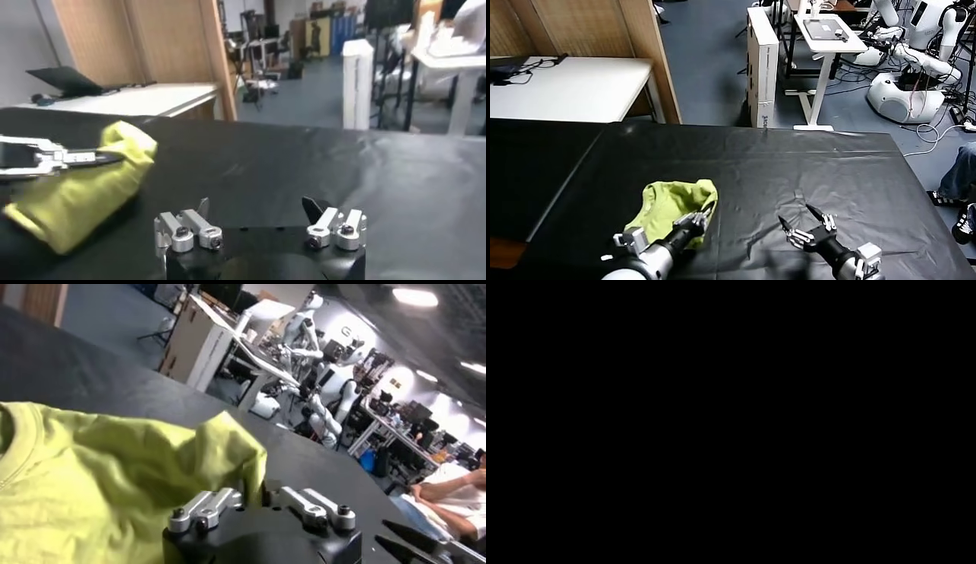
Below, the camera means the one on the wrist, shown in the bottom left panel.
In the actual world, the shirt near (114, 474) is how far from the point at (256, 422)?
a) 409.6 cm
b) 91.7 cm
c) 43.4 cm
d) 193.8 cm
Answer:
c
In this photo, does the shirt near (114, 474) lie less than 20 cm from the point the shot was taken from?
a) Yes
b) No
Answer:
b
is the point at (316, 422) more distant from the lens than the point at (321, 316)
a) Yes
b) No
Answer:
b
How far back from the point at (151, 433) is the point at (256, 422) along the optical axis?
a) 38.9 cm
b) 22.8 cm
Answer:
a
